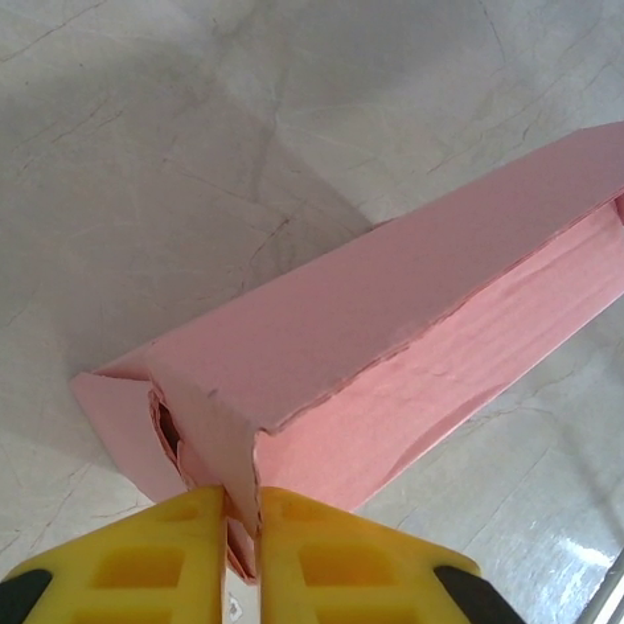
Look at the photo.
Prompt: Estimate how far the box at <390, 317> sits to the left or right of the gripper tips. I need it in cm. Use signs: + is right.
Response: 2.8

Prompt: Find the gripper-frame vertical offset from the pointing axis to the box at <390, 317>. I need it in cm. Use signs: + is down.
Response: -3.0

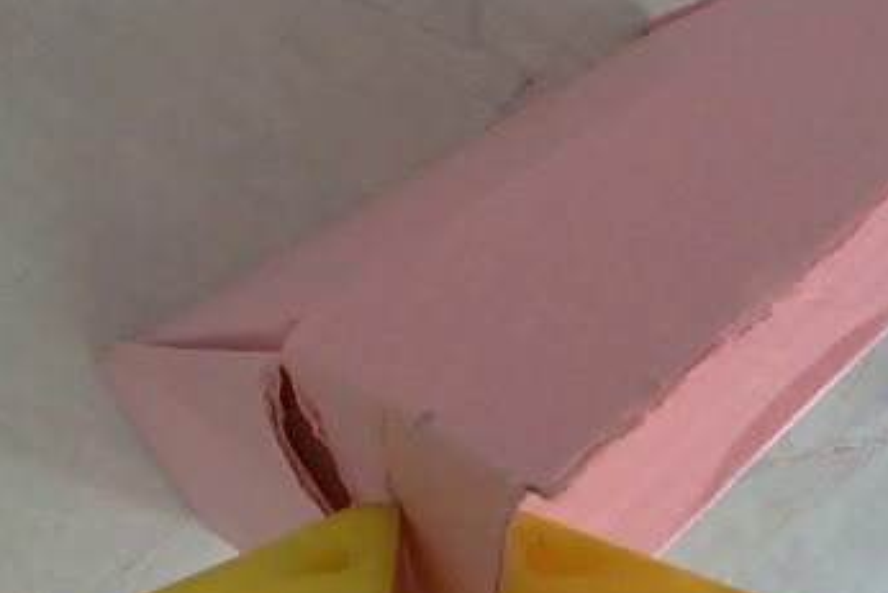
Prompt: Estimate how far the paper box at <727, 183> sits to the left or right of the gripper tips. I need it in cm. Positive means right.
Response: 2.9

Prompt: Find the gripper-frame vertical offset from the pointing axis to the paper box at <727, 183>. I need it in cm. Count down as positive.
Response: -2.8

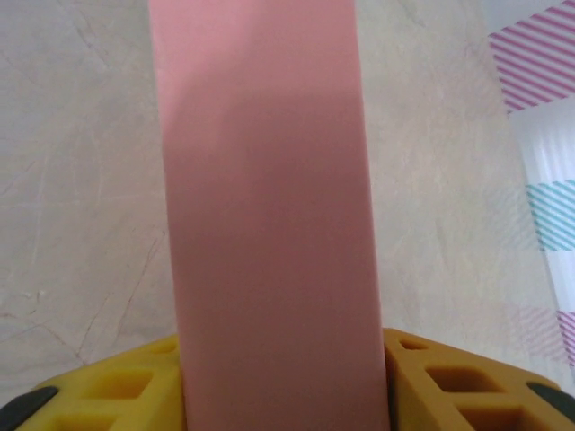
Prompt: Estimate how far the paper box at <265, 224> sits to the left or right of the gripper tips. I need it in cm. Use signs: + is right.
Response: -0.5

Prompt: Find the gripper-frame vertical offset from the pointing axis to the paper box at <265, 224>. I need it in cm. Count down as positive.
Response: -4.1

